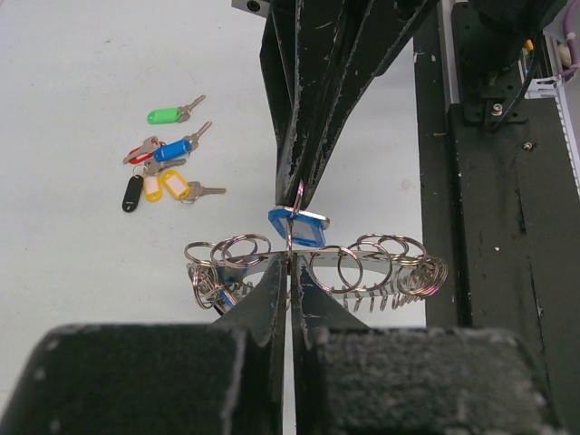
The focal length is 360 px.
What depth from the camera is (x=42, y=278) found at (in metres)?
0.41

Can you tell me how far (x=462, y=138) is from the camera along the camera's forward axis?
41.3 centimetres

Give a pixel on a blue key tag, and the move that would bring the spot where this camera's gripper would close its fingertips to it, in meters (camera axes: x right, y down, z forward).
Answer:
(297, 227), offset (0.004, -0.014, 0.001)

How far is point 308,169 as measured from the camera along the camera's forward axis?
0.438 feet

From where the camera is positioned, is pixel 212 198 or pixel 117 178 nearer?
pixel 212 198

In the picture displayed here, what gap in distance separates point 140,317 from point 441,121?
421 mm

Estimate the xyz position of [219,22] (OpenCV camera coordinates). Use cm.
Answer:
(-11.3, -30.4, 54.0)

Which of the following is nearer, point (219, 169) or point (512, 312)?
point (512, 312)

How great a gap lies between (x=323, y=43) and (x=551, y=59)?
471mm

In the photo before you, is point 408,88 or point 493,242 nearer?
point 493,242

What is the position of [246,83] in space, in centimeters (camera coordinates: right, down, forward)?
(-6.5, -18.8, 48.5)

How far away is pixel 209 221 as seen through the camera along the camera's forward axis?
1.352 ft

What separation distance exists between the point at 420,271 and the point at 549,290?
0.25 metres

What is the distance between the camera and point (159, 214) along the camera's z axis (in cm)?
42.4

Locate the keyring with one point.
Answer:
(361,269)

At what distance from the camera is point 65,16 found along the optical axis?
0.59 meters

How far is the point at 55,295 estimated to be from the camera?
1.316ft

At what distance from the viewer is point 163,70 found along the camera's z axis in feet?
1.69

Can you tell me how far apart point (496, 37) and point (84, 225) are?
52.8 cm
